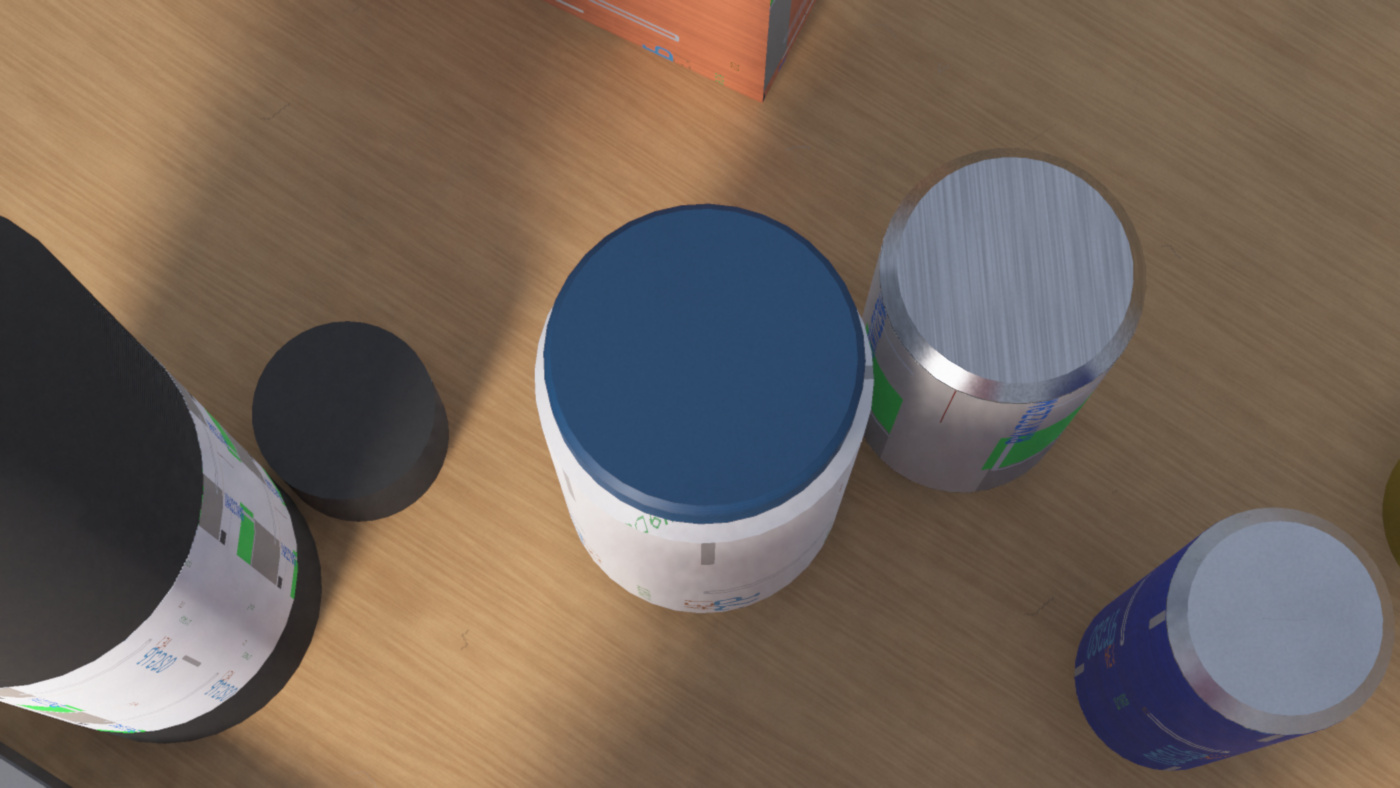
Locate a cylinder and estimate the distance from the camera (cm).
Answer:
(351, 421), 60.5 cm

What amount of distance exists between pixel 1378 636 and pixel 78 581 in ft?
0.944

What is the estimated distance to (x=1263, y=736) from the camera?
0.498m

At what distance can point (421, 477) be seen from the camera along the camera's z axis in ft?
2.034

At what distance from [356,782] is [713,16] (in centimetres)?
24.4

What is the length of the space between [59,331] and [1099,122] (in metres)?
0.368

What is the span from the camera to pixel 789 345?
496 mm

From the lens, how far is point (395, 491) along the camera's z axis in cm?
61.1

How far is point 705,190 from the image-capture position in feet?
2.162

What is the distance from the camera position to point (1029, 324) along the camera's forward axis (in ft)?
1.713

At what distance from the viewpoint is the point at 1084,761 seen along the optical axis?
61.8 centimetres

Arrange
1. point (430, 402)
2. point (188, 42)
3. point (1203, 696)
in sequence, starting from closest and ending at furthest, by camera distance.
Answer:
point (1203, 696), point (430, 402), point (188, 42)

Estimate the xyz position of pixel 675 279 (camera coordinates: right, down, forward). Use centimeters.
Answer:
(-0.6, -2.7, 50.0)

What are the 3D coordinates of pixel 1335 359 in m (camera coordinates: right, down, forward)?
(0.192, -0.010, 0.646)

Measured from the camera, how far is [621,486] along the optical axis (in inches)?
19.25

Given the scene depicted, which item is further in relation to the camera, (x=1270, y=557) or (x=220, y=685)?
(x=220, y=685)

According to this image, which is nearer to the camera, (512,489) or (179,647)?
(179,647)

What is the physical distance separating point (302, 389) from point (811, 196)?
16.7 cm
